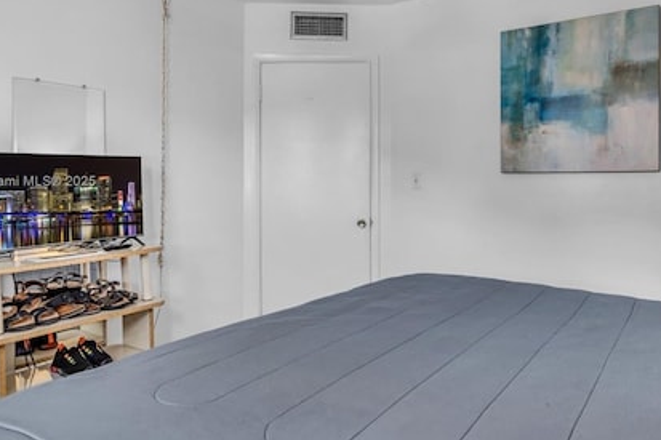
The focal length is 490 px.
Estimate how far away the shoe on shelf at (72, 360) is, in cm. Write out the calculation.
Edges: (49, 367), (90, 367)
True size ≈ 18.4 cm
Size in pixels = 90 − 49 = 41 px
Depth = focal length × true size ÷ size in pixels = 490 × 18.4 ÷ 41 = 219.9 cm
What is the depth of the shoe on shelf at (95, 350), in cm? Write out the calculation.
Edges: (81, 336), (102, 365)
True size ≈ 17.0 cm
Size in pixels = √((102 − 81)² + (365 − 336)²) = 36 px
Depth = focal length × true size ÷ size in pixels = 490 × 17.0 ÷ 36 = 231.4 cm
